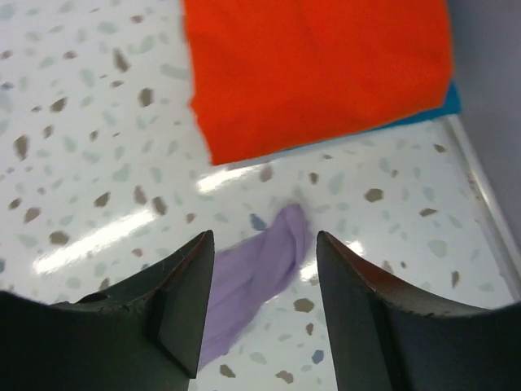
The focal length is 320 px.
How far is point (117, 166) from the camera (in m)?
0.33
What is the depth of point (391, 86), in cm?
25.5
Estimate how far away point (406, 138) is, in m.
0.33
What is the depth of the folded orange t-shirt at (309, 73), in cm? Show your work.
Actual size ≈ 20.4 cm
Opposite edges: (193, 83), (451, 61)
Apparent size = sqrt((451 - 193)^2 + (83 - 61)^2) = 259 px
Depth = focal length * actual size / apparent size = 320 * 20.4 / 259 = 25.2 cm
